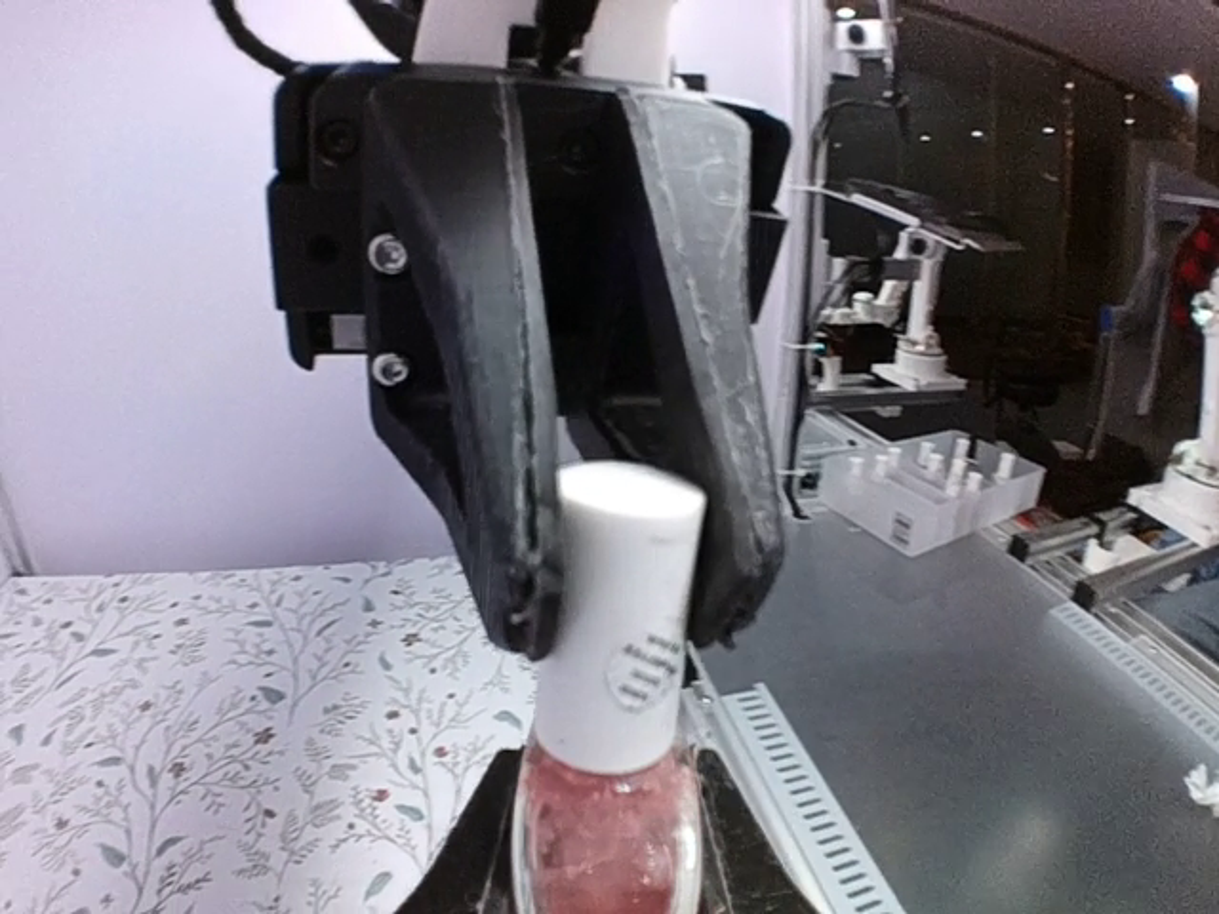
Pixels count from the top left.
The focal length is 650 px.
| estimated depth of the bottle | 6.4 cm |
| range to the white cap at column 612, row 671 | 6.3 cm |
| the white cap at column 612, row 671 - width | 1.2 cm |
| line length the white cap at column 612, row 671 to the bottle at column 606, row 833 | 2.1 cm |
